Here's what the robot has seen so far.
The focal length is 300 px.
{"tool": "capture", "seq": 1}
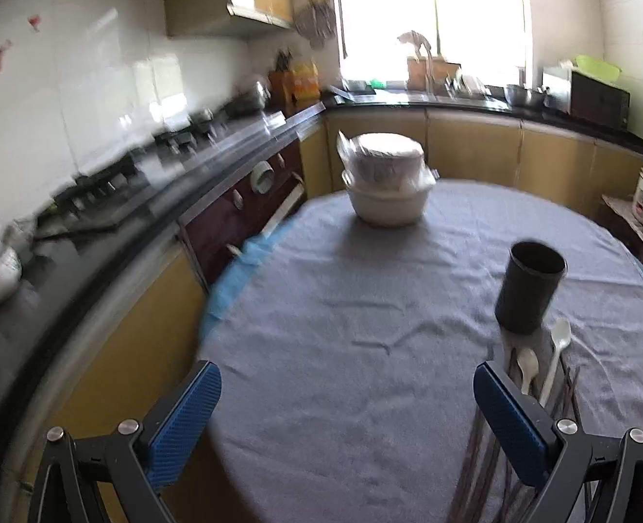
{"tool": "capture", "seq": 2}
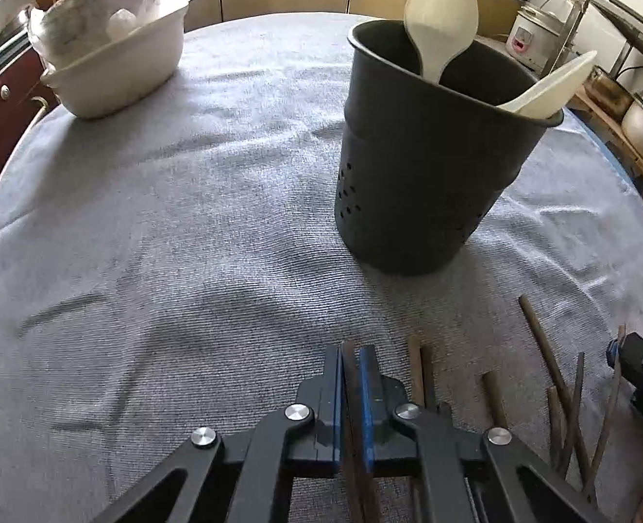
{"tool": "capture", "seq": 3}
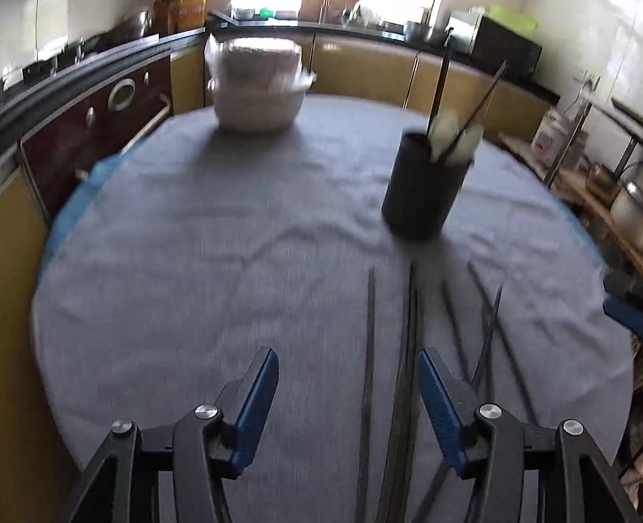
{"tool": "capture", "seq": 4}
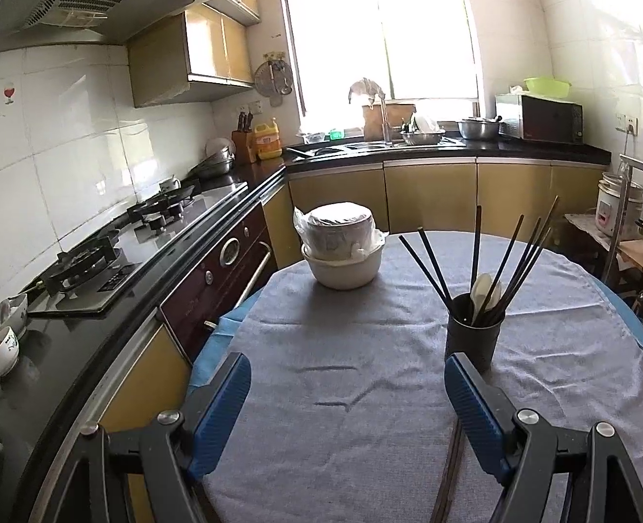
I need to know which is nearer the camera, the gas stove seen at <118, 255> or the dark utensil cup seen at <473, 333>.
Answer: the dark utensil cup
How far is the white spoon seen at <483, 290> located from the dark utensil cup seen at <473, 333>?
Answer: about 0.071 m
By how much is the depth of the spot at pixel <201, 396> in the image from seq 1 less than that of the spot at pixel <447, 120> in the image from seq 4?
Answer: 1.502 m
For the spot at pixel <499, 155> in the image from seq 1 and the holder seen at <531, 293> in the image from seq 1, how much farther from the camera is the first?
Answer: about 0.767 m
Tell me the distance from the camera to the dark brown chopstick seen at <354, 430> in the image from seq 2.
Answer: about 0.110 m
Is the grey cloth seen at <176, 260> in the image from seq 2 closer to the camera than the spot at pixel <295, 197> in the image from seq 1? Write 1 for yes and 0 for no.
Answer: 1
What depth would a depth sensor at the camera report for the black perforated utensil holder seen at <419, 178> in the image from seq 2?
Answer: about 0.094 m
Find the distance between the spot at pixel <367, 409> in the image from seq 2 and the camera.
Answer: about 0.079 m
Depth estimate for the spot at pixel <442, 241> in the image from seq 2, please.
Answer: about 0.123 m
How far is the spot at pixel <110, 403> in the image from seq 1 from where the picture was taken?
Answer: about 0.274 m
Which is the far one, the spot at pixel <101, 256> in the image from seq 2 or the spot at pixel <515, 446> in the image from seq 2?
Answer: the spot at pixel <101, 256> in the image from seq 2
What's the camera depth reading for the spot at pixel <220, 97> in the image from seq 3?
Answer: about 0.410 m
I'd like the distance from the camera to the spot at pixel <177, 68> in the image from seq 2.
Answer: about 0.272 m
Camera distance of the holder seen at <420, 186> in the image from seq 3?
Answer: about 0.273 m
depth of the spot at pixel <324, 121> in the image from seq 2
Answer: about 0.209 m
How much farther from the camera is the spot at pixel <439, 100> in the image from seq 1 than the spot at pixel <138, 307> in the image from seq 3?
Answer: 0.858 m
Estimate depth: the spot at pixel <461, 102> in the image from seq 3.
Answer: about 1.109 m
